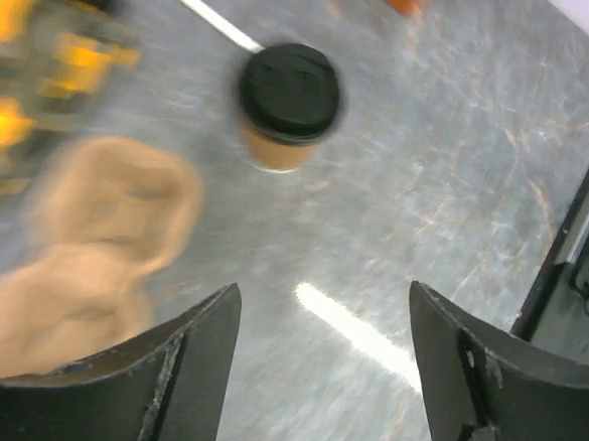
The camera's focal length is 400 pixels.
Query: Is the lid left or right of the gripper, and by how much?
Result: Roughly 27 mm to the left for the lid.
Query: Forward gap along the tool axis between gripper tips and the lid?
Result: The lid is 195 mm ahead.
